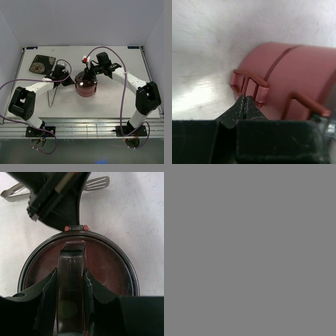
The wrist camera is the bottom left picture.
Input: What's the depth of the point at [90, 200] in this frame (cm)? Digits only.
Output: 32.9
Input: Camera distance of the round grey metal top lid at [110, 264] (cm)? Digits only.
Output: 15.8
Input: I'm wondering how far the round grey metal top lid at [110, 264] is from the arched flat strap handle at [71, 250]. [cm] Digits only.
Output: 5.5
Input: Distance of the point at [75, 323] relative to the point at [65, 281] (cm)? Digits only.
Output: 3.6
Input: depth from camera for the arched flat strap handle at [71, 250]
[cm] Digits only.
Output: 12.8
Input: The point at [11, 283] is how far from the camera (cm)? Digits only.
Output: 31.6
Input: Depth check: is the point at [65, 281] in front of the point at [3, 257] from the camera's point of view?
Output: yes
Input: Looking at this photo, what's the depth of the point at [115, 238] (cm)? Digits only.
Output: 30.8
